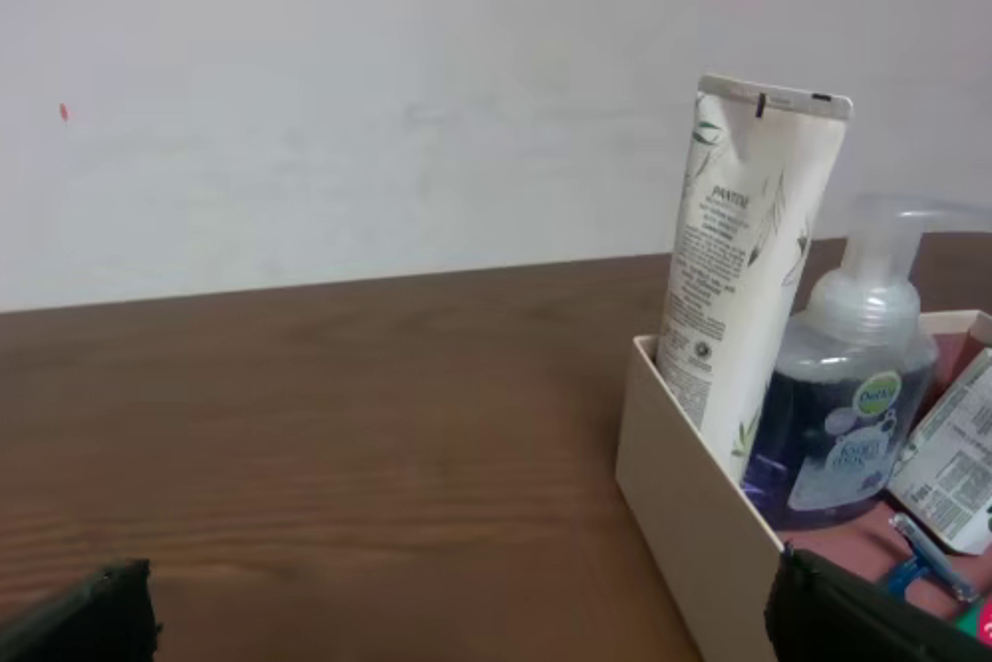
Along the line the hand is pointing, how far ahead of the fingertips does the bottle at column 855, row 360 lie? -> Roughly 7.0 inches.
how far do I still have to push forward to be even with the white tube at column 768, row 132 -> Roughly 6.9 inches.
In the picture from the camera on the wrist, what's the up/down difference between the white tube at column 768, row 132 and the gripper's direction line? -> Up by 1.7 inches.
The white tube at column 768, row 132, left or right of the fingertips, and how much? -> Right by 4.6 inches.
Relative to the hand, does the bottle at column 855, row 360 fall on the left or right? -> Right.
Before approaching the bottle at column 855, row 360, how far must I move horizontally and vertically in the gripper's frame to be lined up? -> Right by 7.0 inches, down by 2.0 inches.
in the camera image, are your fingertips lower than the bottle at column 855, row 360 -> Yes.
